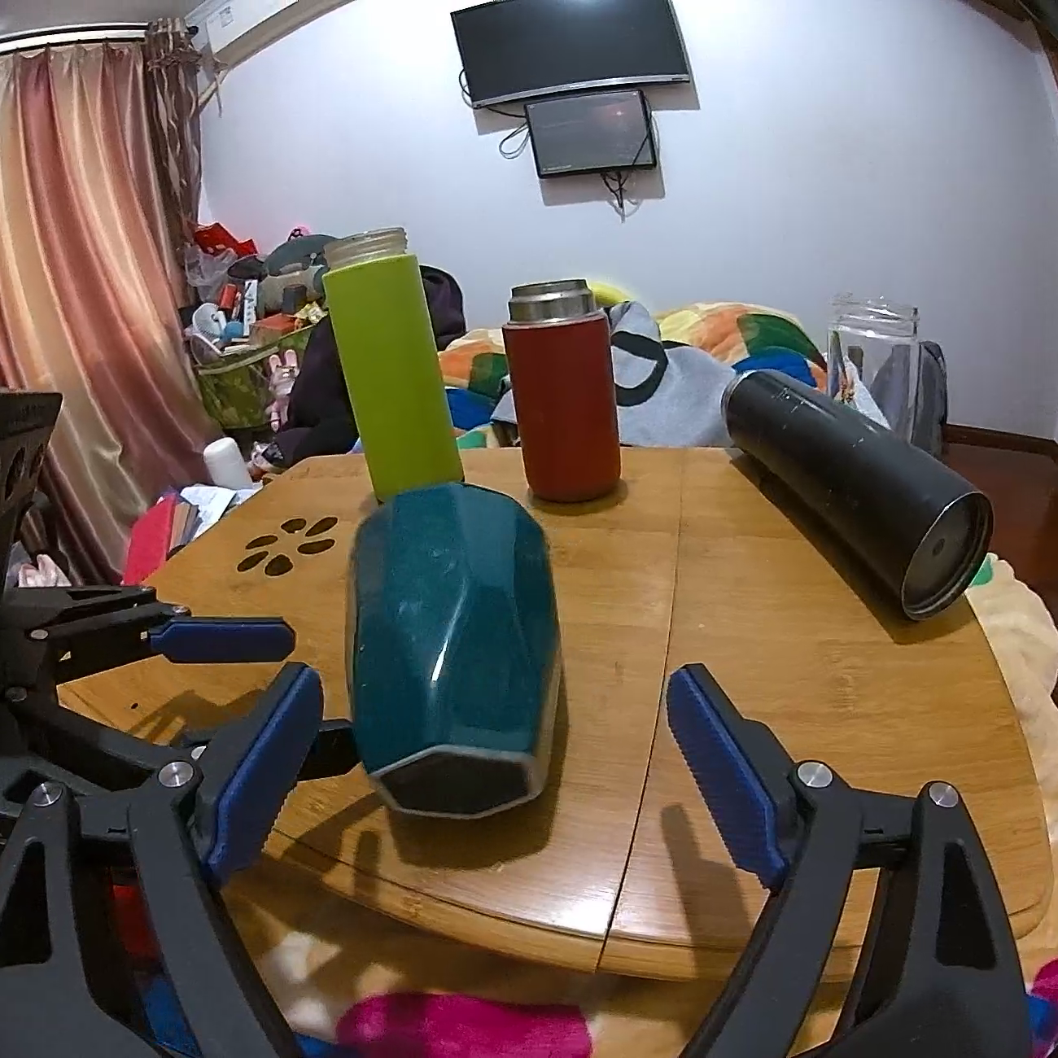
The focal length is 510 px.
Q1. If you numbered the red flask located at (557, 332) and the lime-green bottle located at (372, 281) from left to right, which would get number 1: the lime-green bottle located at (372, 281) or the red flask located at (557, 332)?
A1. The lime-green bottle

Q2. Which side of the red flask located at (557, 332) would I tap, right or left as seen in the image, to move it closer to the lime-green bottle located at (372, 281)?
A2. Right

